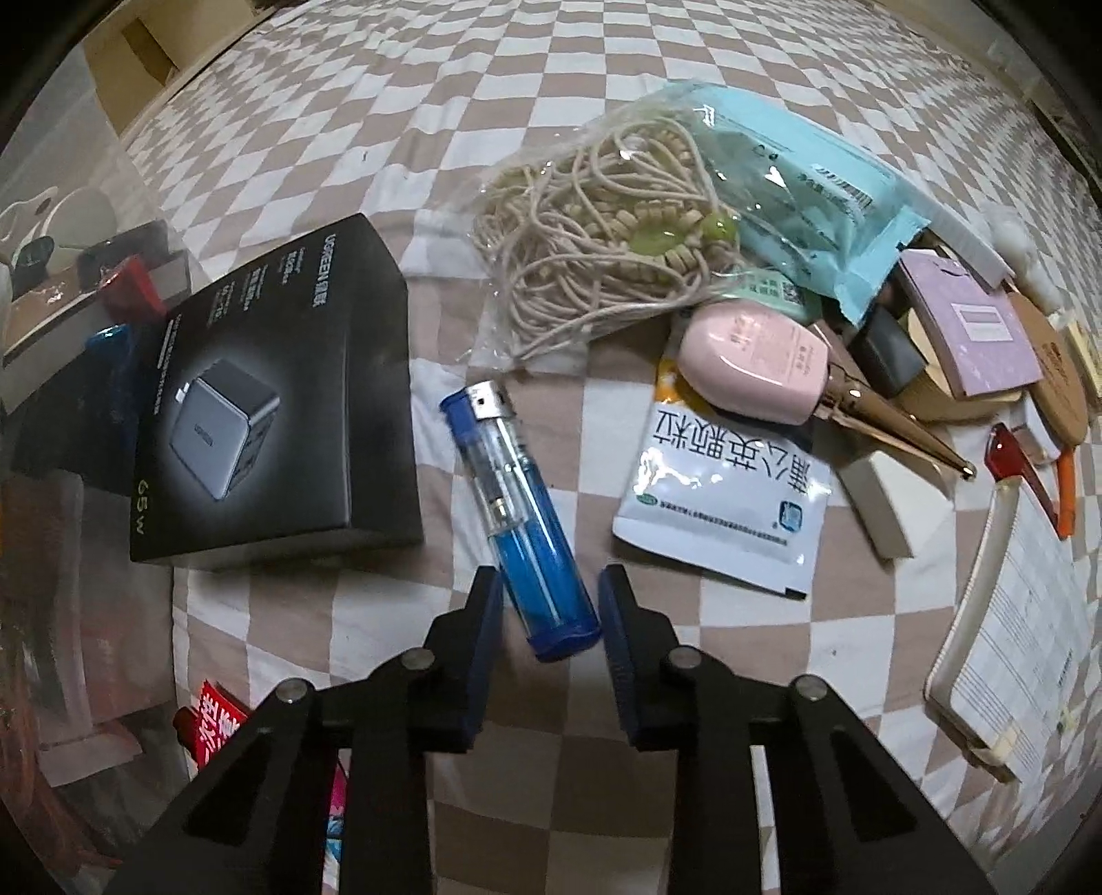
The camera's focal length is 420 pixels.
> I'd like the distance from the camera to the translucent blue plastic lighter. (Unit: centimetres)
11.9 cm
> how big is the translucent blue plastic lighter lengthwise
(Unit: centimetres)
8.7 cm
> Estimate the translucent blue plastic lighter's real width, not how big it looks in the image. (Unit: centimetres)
2.1 cm
